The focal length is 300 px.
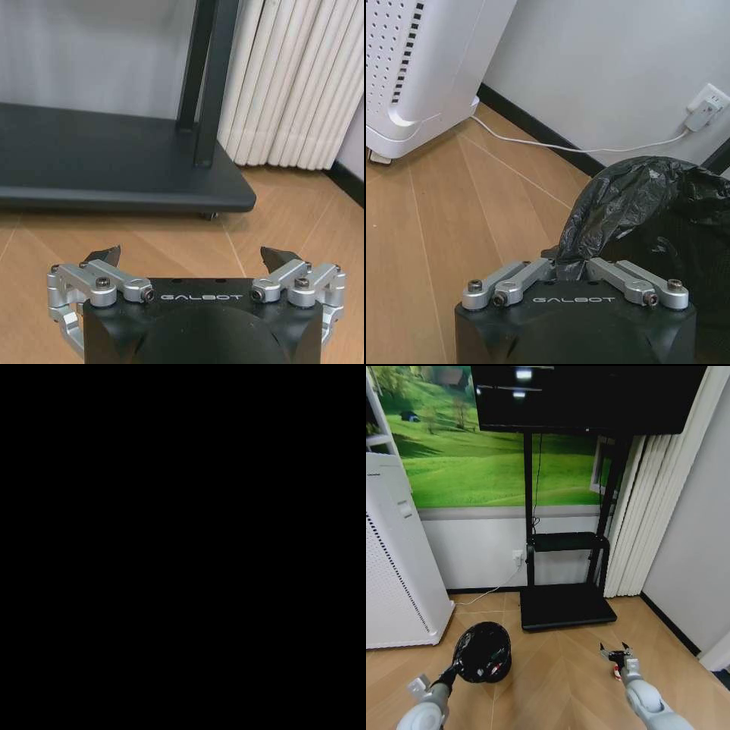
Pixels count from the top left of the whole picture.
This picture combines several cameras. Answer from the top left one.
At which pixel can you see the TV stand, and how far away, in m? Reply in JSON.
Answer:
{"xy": [83, 162], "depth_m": 0.600}

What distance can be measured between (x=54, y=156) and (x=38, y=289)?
0.908 ft

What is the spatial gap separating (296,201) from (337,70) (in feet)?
1.148

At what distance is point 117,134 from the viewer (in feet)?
2.464

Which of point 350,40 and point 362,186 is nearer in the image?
point 350,40

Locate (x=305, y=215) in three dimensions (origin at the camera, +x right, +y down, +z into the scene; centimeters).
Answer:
(30.6, 8.4, 73.7)

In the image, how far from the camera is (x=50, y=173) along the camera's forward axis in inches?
21.49

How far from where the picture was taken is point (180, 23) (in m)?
0.783

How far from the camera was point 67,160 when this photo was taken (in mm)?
599

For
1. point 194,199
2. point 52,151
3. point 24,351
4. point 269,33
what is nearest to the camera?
point 24,351

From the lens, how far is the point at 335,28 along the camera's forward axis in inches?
27.90

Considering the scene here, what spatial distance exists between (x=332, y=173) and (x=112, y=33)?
0.759 meters

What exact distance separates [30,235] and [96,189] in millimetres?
144

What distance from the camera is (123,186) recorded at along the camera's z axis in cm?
55.0

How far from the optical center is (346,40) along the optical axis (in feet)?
2.381

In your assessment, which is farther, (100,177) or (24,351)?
(100,177)

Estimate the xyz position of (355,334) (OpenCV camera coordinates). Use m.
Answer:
(0.271, 0.238, 0.459)

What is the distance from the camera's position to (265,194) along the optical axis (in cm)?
79.3
